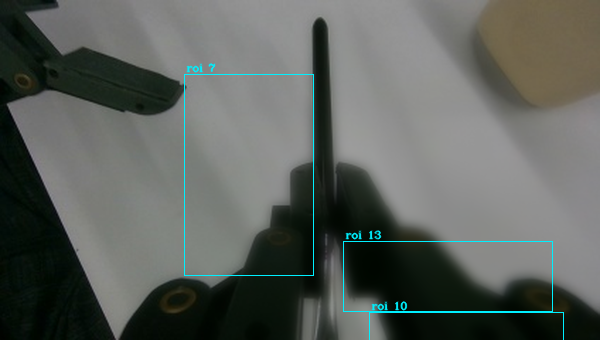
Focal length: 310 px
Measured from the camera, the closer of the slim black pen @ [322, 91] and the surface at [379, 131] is the slim black pen @ [322, 91].
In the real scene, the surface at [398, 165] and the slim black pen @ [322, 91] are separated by 0.117 m, point to point.
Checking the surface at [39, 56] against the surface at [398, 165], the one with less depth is the surface at [39, 56].
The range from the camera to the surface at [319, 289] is 0.081 m.
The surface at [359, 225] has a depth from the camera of 0.076 m.
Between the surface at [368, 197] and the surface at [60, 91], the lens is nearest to the surface at [368, 197].
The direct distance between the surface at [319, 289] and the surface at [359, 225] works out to 0.021 m.
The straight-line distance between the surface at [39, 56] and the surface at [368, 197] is 0.117 m.
